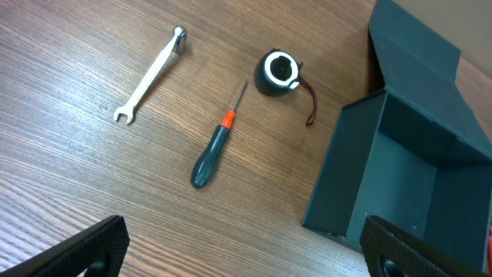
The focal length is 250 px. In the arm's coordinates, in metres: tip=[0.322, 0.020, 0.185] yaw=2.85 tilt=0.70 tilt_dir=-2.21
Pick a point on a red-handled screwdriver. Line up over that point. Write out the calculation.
Red-handled screwdriver: pixel (205, 165)
Going straight down, the gripper lands at: (195, 201)
Offset right in the image ≈ 0.008 m
Offset up in the image ≈ 0.039 m
Image right, in the arm's axes = (cos(yaw), sin(yaw)) = (cos(2.85), sin(2.85)) = (-0.958, 0.287)
Image up, in the arm's axes = (-sin(yaw), cos(yaw)) = (-0.287, -0.958)
Move = offset right * image right + offset up * image up = 0.008 * (-0.958, 0.287) + 0.039 * (-0.287, -0.958) = (-0.019, -0.035) m
Goal = tip + move = (0.322, 0.020) + (-0.019, -0.035) = (0.303, -0.015) m
Length of the move = sqrt((-0.019)^2 + (-0.035)^2) = 0.040 m
Already lined up (within 0.02 m)? 0.040 >= 0.02, so no
